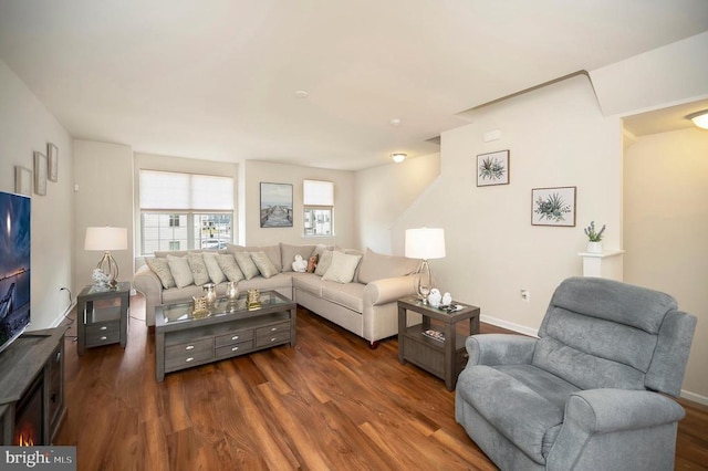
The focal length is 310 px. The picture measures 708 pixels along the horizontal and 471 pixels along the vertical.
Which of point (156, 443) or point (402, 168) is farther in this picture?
point (402, 168)

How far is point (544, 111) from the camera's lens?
11.1 feet

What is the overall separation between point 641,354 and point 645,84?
2.32 metres

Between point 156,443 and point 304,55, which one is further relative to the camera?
point 304,55

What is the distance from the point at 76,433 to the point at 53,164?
3281 mm

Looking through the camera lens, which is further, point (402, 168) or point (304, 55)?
point (402, 168)

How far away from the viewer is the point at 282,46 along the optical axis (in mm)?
2289

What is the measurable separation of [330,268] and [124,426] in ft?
8.89

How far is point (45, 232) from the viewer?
3.37m

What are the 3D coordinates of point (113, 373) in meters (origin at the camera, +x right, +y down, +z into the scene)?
(-2.04, 1.17, 2.60)

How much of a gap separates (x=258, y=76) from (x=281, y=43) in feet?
1.97

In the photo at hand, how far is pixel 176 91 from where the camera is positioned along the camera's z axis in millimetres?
3016

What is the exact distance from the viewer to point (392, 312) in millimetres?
3246

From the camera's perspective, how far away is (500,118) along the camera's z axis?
3756 millimetres

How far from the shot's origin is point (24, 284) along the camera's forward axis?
1.95m

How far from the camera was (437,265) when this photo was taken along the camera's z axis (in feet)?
15.1

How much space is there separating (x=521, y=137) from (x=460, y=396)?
3.03m

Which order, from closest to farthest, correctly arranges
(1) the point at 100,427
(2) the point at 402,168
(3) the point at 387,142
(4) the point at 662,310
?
(4) the point at 662,310 → (1) the point at 100,427 → (3) the point at 387,142 → (2) the point at 402,168

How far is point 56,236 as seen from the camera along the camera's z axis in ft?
12.5

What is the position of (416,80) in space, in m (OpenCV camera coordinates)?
(0.58, -1.43, 2.82)

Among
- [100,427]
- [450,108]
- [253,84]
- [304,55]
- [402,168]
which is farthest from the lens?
[402,168]

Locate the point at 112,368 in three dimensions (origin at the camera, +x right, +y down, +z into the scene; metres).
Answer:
(-2.11, 1.16, 2.68)

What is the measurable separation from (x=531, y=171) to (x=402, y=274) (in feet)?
6.24
